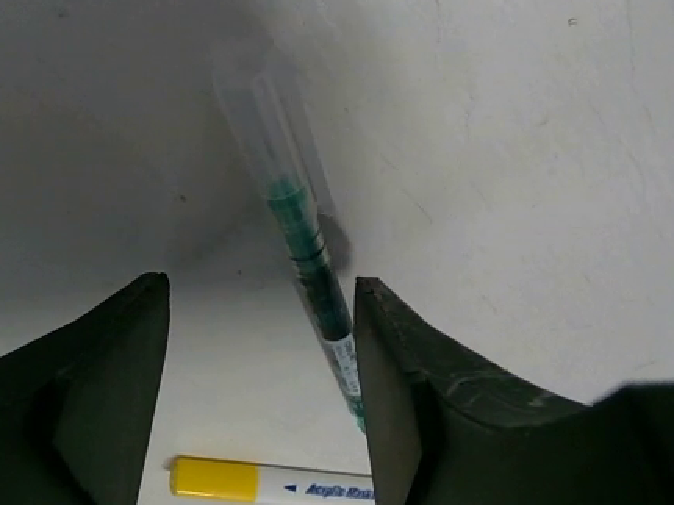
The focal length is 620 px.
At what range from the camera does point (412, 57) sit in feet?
0.398

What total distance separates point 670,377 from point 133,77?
21.2cm

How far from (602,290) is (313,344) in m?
0.086

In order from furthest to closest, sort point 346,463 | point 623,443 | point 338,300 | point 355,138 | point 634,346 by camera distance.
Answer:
point 346,463, point 634,346, point 338,300, point 355,138, point 623,443

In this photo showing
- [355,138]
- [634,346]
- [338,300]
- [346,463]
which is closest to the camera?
[355,138]

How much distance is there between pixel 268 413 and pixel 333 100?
118mm

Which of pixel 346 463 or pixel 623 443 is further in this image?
pixel 346 463

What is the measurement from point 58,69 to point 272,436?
5.85 inches

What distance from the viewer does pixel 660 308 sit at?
7.84 inches

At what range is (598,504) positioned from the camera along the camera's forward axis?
0.043 metres

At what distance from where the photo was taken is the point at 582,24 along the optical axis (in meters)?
0.123

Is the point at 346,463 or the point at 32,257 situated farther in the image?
the point at 346,463

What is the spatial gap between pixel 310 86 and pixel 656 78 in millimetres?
75

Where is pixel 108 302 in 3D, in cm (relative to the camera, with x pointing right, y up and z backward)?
(-4.5, -1.0, -11.8)

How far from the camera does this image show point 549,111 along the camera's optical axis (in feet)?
0.450

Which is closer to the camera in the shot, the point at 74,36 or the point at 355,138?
the point at 74,36

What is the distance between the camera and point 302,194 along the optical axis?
0.137m

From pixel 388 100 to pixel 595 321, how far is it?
11.2 centimetres

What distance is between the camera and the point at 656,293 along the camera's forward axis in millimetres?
193

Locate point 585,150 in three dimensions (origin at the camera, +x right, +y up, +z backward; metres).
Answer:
(0.058, 0.024, -0.147)

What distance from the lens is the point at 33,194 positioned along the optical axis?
0.128 m

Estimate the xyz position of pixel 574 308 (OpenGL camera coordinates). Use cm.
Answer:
(7.1, -1.7, -19.2)

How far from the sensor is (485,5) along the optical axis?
11.7 centimetres
